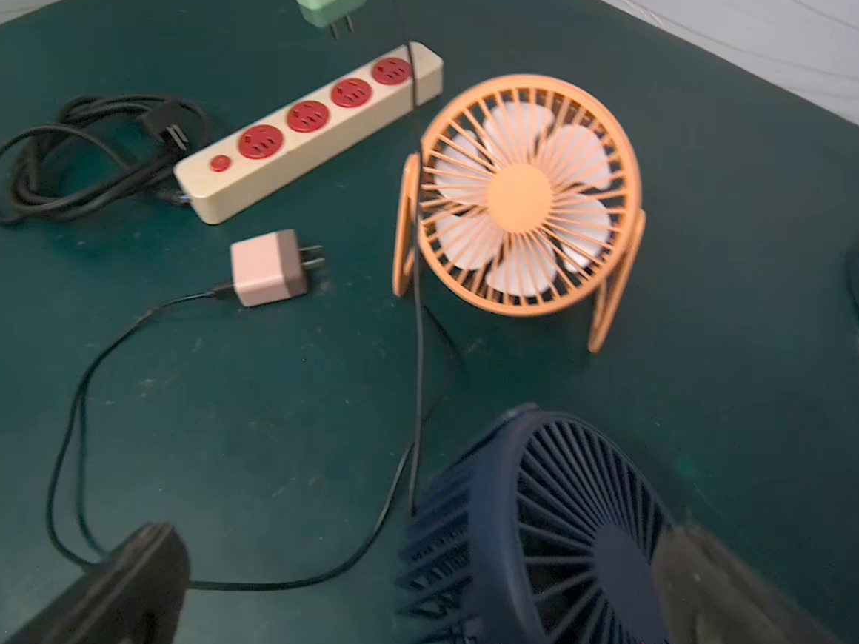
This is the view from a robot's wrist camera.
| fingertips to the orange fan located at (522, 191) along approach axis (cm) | 22.9 |
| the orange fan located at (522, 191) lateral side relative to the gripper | right |
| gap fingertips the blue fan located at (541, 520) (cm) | 10.0 |
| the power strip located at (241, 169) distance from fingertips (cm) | 35.0 |
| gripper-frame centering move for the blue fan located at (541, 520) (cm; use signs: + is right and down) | (4.7, 6.5) |
